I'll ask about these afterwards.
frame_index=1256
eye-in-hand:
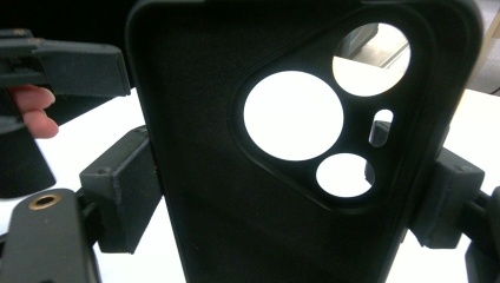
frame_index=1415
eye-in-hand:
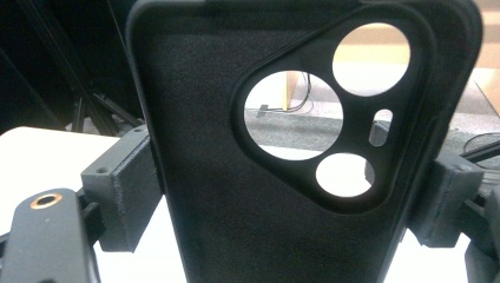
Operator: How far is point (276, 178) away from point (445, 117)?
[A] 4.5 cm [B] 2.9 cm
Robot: A
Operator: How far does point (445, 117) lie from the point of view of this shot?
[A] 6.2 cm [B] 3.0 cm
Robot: A
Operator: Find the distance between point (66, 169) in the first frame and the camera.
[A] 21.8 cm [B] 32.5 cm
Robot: B
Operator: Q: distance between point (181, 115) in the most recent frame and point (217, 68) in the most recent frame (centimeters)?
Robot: 1.6 cm
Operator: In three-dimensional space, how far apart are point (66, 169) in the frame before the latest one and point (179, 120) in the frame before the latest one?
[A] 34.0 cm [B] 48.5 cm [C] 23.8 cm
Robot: A
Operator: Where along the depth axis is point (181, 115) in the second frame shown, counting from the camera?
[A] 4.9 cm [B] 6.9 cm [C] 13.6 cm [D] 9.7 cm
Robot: B
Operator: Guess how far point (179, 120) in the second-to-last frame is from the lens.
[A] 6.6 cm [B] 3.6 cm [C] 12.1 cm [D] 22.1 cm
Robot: A
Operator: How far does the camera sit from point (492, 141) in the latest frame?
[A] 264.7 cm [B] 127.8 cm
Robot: B
